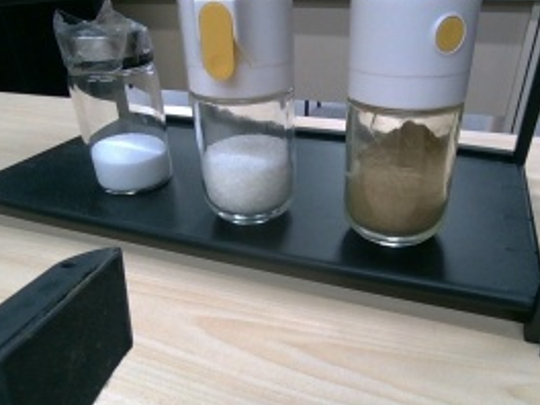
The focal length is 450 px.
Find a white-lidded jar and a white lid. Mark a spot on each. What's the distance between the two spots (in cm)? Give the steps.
White-lidded jar: pixel (236, 21), depth ≈ 20.3 cm
White lid: pixel (414, 23), depth ≈ 18.8 cm
Gap across the image ≈ 7.8 cm
Depth gap = 20.3 - 18.8 = 1.5 cm
Total distance = sqrt(gap across the image^2 + depth gap^2) = sqrt(7.8^2 + 1.5^2) = 7.9 cm
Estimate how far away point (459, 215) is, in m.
0.287
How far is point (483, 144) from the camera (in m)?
0.433
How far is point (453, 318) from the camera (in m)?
0.223
